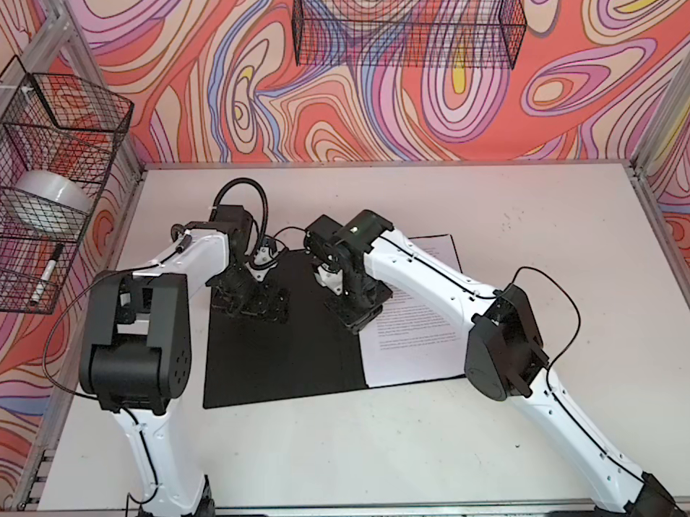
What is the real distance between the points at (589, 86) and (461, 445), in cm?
78.0
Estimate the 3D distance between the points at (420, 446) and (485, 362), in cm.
30.2
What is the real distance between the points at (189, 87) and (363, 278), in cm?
61.3
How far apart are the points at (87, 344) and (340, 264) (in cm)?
33.3
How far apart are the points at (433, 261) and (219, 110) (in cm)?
69.1
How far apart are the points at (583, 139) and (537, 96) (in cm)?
18.8
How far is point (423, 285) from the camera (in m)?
0.677
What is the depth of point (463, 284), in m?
0.661
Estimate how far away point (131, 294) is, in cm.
56.2
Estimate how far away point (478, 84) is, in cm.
113.4
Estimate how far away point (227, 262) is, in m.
0.739
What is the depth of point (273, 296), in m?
0.898
